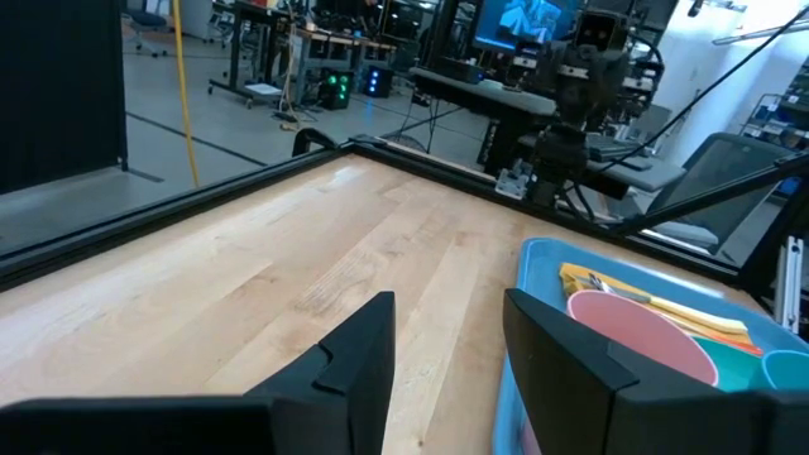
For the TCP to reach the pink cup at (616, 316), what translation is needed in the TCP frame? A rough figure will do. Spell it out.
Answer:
right thirteen centimetres, down nine centimetres, forward fourteen centimetres
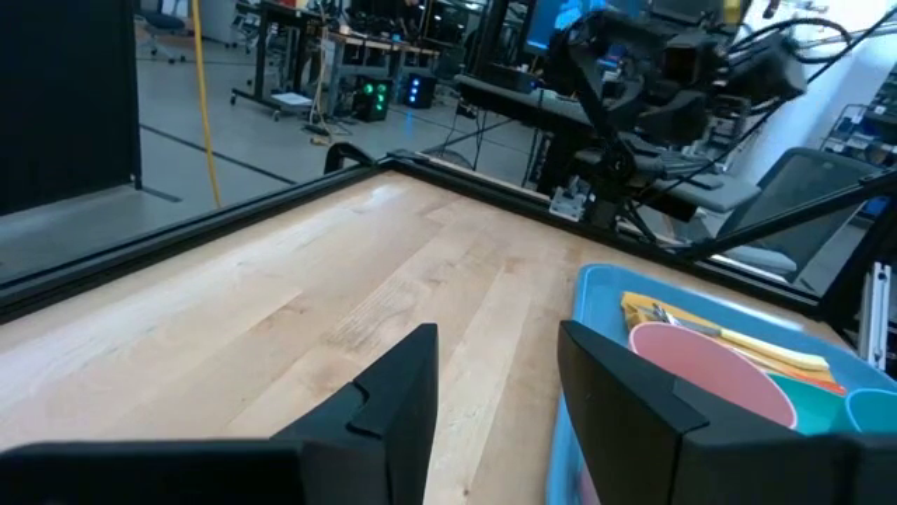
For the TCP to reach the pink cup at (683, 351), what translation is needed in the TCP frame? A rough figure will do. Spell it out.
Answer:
right thirteen centimetres, down nine centimetres, forward fourteen centimetres
